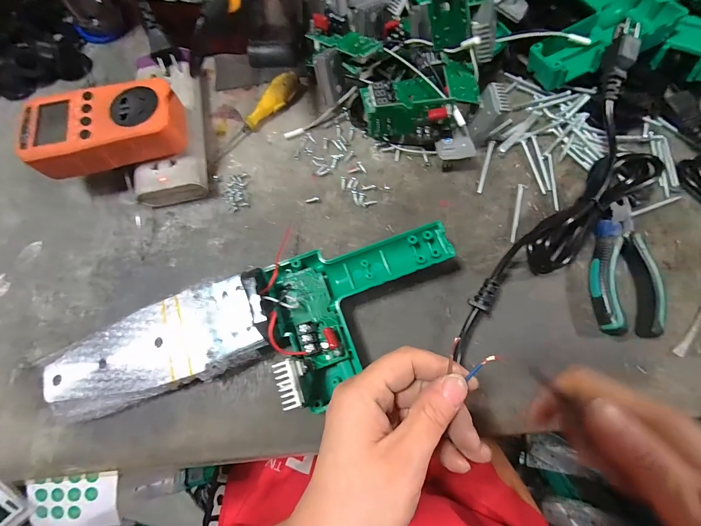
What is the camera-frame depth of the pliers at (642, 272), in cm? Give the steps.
Edges: (613, 204), (646, 338)
Physical size parallel to the image plane ≈ 11.9 cm
Apparent size = sqrt((646 - 613)^2 + (338 - 204)^2) = 138 px
Focal length ≈ 310 px
Depth = focal length * physical size / apparent size = 310 * 11.9 / 138 = 26.7 cm
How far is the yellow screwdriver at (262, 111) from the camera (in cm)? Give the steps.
Edges: (218, 157), (298, 76)
Physical size parallel to the image plane ≈ 11.9 cm
Apparent size = sqrt((298 - 218)^2 + (157 - 76)^2) = 114 px
Depth = focal length * physical size / apparent size = 310 * 11.9 / 114 = 32.4 cm
